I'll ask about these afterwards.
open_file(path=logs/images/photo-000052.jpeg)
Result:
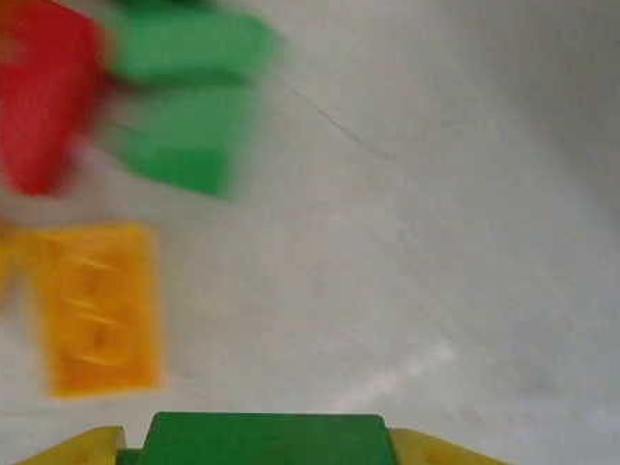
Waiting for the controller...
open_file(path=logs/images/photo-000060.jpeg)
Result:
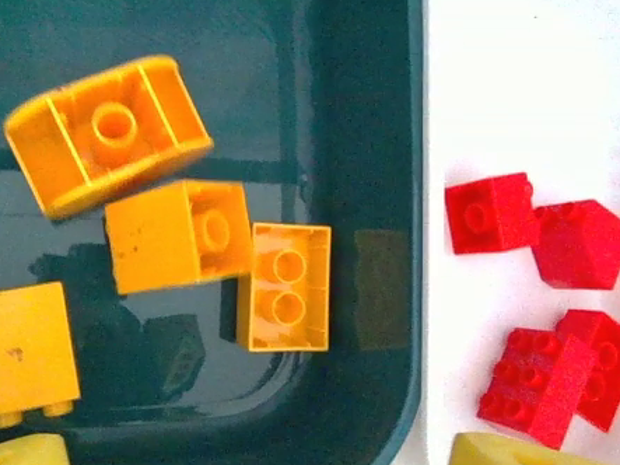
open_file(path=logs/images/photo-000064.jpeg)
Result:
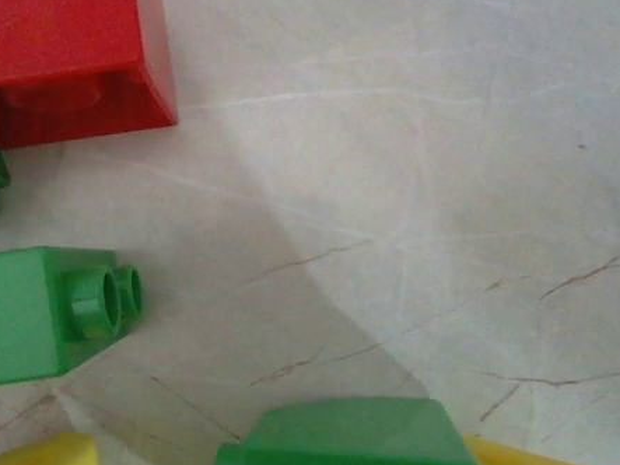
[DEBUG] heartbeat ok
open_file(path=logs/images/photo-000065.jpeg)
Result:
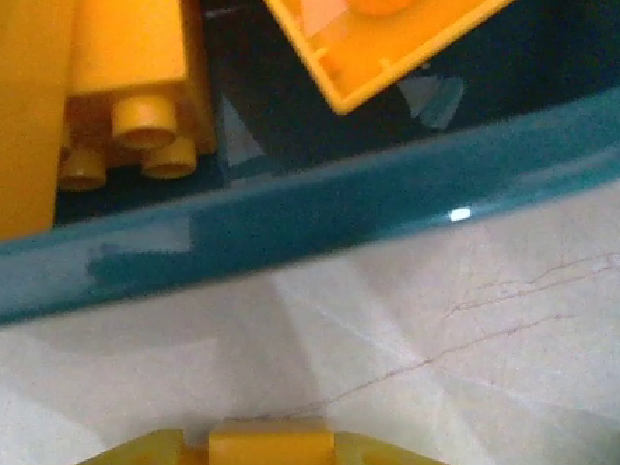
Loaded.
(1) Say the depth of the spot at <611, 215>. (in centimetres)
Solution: about 10.5 centimetres
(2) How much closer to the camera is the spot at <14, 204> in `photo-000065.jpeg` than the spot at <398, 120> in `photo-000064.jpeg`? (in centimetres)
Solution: 4.3 centimetres
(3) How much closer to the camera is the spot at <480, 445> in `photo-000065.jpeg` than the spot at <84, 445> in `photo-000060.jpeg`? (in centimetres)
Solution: 9.3 centimetres
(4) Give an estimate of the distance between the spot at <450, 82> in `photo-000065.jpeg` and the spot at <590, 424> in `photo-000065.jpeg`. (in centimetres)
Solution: about 6.5 centimetres
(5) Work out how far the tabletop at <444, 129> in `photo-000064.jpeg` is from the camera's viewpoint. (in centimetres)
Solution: about 9.9 centimetres
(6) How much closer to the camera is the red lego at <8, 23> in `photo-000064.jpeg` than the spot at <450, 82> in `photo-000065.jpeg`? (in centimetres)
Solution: 4.2 centimetres
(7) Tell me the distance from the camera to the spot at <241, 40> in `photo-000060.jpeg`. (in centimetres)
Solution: about 23.1 centimetres
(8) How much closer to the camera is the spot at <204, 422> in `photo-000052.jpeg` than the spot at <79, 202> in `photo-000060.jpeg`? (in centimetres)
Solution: 9.6 centimetres
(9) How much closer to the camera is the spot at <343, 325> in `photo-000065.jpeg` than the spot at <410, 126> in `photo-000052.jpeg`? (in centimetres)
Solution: 8.8 centimetres
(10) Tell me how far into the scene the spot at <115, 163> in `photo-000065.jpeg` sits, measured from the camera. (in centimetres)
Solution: about 9.5 centimetres
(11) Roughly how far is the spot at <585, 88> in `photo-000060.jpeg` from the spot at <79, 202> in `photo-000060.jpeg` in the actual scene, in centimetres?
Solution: about 25.5 centimetres
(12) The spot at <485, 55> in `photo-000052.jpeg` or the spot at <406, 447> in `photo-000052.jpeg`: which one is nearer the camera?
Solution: the spot at <406, 447> in `photo-000052.jpeg`
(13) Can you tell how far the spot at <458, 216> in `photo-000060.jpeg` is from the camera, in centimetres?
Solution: about 25.5 centimetres
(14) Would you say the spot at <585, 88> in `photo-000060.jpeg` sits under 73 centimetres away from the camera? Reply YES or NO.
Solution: YES
